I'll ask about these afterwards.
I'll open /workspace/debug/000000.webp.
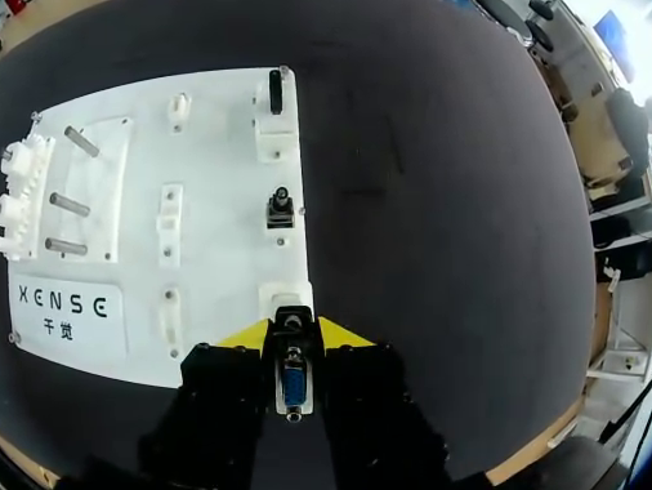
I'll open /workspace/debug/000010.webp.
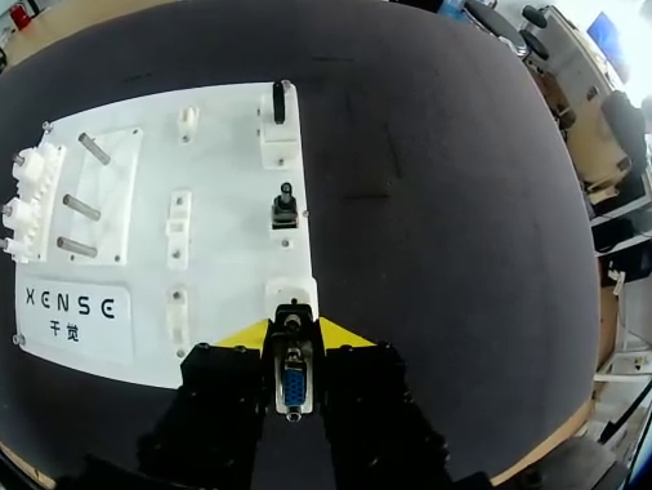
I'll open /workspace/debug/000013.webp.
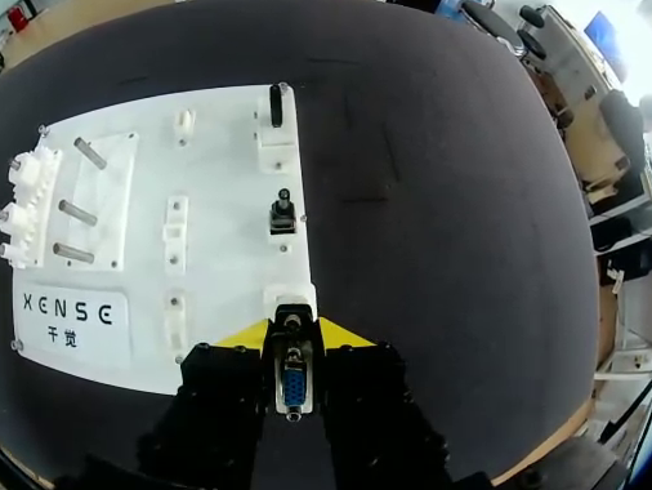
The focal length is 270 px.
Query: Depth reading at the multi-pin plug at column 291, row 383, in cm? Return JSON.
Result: {"estimate_cm": 10}
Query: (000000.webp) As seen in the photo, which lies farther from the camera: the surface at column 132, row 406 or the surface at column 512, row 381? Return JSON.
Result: {"estimate": "surface at column 512, row 381"}
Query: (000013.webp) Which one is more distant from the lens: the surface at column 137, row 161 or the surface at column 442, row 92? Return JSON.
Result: {"estimate": "surface at column 442, row 92"}
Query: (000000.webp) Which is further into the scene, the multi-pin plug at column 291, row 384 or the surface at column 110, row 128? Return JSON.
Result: {"estimate": "surface at column 110, row 128"}
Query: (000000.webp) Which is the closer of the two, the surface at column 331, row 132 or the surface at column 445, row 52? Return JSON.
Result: {"estimate": "surface at column 331, row 132"}
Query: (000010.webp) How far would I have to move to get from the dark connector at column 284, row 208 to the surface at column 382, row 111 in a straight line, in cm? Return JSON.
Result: {"estimate_cm": 15}
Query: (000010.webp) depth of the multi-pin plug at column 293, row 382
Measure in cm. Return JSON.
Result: {"estimate_cm": 10}
